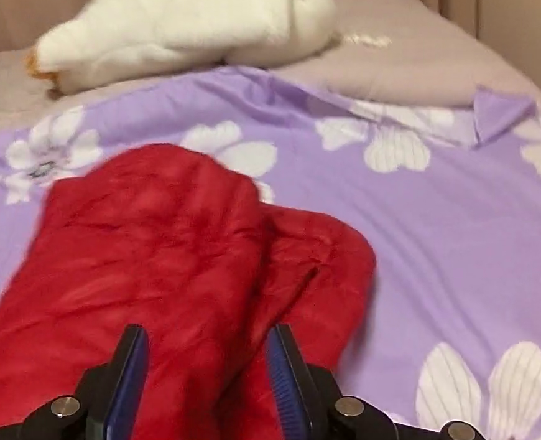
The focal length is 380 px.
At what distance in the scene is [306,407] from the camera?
0.080m

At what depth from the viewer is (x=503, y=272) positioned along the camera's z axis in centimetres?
31.6

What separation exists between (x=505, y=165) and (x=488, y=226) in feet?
0.402

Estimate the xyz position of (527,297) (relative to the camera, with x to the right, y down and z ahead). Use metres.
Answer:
(0.241, 0.067, 0.291)

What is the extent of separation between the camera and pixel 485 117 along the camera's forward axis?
490mm

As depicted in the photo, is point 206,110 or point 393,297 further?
point 206,110

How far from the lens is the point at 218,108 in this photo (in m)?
0.565

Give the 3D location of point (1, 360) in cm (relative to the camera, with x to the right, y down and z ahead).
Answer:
(-15.4, 8.2, 17.1)

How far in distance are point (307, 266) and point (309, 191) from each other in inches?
7.51

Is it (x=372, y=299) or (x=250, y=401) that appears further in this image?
(x=372, y=299)

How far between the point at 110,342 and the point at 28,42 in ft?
5.103

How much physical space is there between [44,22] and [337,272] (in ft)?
4.936

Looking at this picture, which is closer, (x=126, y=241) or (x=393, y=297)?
(x=126, y=241)

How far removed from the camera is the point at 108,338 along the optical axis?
17.6 centimetres

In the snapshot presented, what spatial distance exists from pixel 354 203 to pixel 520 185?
216 mm

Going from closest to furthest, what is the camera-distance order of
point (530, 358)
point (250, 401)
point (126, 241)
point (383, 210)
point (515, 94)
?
1. point (250, 401)
2. point (126, 241)
3. point (530, 358)
4. point (383, 210)
5. point (515, 94)

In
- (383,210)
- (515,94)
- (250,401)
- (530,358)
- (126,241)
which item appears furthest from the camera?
(515,94)

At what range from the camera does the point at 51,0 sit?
3.603 feet

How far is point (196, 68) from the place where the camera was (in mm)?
601

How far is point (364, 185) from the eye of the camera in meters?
0.441

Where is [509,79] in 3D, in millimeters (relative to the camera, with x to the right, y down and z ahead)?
(408, -233, 520)

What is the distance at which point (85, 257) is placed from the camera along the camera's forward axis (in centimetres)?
21.7

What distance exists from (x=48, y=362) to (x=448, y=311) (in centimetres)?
30.1
